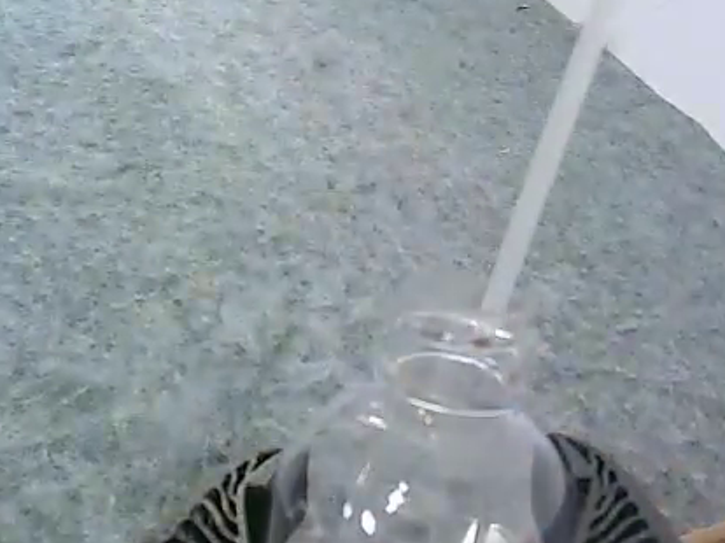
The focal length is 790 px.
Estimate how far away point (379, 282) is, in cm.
31.4
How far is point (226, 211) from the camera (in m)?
0.317
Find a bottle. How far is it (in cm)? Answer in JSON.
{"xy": [426, 505], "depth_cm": 11.0}
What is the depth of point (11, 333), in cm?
26.3
